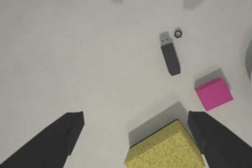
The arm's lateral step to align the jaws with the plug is 0.044 m right.
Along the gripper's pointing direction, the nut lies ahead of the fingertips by 0.136 m.
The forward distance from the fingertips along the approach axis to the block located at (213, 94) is 0.097 m.
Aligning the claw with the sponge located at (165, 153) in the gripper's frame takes 0.035 m right and 0.098 m down.
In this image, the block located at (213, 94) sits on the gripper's right.
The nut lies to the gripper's right.
